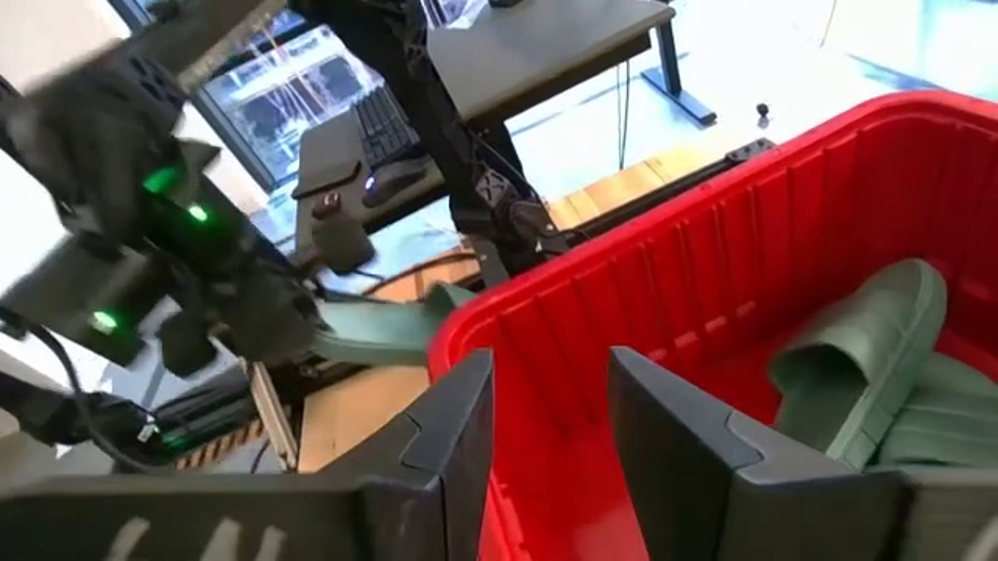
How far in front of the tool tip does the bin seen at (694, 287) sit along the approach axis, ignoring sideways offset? 32.1 cm
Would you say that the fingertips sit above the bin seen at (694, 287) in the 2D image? no
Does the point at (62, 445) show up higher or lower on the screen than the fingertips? lower
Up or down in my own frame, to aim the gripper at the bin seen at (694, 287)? down
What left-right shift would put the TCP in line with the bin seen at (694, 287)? right by 15.4 cm
